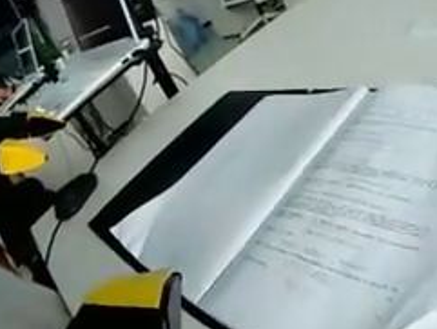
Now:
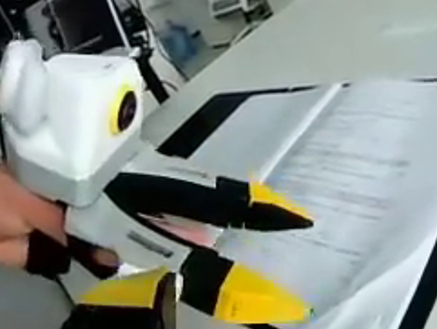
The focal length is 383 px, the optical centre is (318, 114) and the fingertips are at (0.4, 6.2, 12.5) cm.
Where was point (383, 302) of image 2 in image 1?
out of view
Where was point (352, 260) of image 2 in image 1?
[389, 296]
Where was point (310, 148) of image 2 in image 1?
[336, 161]
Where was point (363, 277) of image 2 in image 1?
[401, 318]
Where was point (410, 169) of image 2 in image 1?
out of view
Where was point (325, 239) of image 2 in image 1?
[356, 270]
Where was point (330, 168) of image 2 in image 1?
[359, 185]
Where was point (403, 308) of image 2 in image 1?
out of view
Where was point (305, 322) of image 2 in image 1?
out of view
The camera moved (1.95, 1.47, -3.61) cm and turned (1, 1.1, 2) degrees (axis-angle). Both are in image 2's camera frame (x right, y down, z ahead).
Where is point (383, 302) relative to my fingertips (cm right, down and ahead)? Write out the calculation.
In image 1: out of view, so can't triangulate
Estimated depth ≈ 21.3 cm
Right of the camera ≈ 4.0 cm
Down from the camera ≈ 11.6 cm
From the fingertips = (right, down, depth) − fingertips = (4.0, 11.6, 21.3) − (0.4, 6.2, 12.5) = (3.6, 5.4, 8.8) cm
Would closing now pinch that exact spot? no
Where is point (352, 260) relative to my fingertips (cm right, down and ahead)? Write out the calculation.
In image 1: (389, 296)
Lens distortion: too large to triangulate
Estimated depth ≈ 25.2 cm
Right of the camera ≈ 2.4 cm
Down from the camera ≈ 10.1 cm
From the fingertips = (right, down, depth) − fingertips = (2.4, 10.1, 25.2) − (0.4, 6.2, 12.5) = (2.0, 3.9, 12.7) cm
Would closing now pinch that exact spot? no
